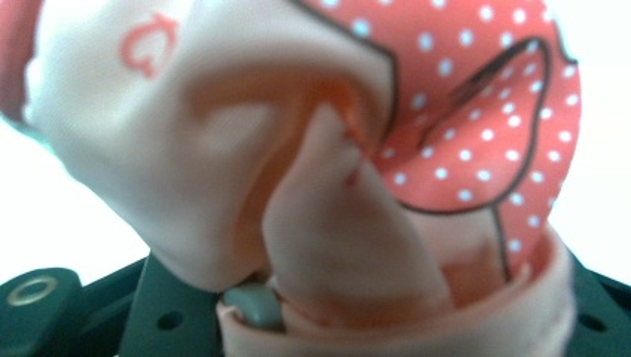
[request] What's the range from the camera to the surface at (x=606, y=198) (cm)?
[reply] 27.4 cm
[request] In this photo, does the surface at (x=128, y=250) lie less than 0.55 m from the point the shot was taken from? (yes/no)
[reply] Yes
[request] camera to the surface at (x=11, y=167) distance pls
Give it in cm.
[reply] 30.6 cm
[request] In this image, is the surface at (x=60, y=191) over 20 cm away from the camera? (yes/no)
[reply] Yes
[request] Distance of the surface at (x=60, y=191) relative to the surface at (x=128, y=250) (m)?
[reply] 0.094 m
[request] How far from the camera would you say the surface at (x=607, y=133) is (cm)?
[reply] 29.1 cm
